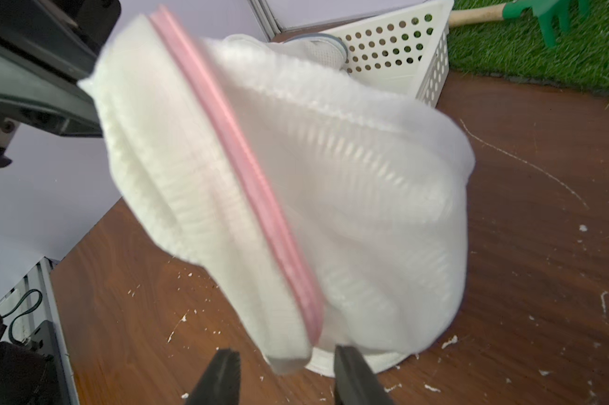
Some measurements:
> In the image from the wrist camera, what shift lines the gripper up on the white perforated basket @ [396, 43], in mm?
right: 153, up: 64
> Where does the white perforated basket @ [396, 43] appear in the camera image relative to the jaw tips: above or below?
above
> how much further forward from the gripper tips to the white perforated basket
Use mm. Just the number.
372
